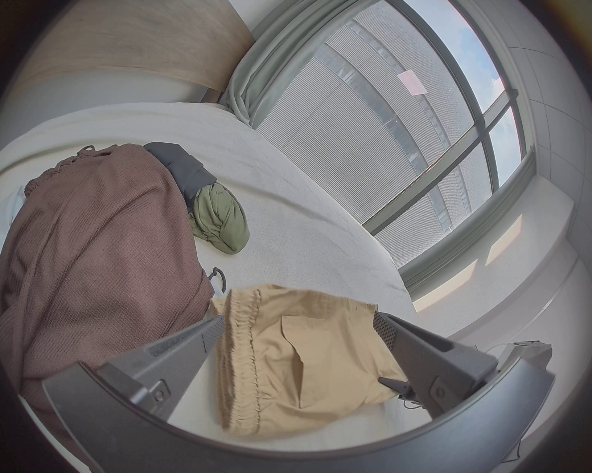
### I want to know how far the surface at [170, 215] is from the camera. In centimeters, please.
16.6 cm

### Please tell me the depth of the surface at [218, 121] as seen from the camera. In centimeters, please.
57.5 cm

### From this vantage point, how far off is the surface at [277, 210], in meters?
0.444 m

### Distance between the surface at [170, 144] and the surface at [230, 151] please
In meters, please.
0.289 m

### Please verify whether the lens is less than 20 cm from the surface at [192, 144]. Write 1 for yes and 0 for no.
0

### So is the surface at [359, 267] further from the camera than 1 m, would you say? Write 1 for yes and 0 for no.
0

